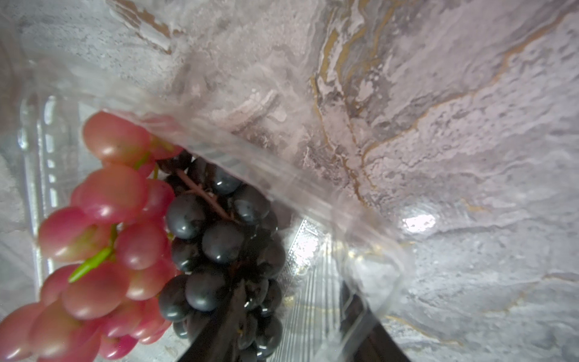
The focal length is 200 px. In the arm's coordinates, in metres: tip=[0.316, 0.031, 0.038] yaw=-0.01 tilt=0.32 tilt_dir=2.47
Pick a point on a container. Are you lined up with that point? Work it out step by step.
Container: pixel (328, 269)
Where the gripper would land: (303, 255)
Offset right in the picture: about 0.015 m
Offset up in the picture: about -0.007 m
Picture right, in the arm's axes = (cos(yaw), sin(yaw)) = (cos(-0.01), sin(-0.01)) = (1.000, -0.010)
Picture up, in the arm's axes = (-sin(yaw), cos(yaw)) = (0.010, 1.000)
Move = offset right * picture right + offset up * picture up = 0.015 * (1.000, -0.010) + (-0.007) * (0.010, 1.000) = (0.015, -0.007) m
New position = tip + move = (0.316, 0.031) + (0.015, -0.007) = (0.331, 0.024) m
Length of the move = sqrt(0.015^2 + (-0.007)^2) = 0.017 m
Lined up (within 0.02 m)? 0.017 < 0.02, so yes
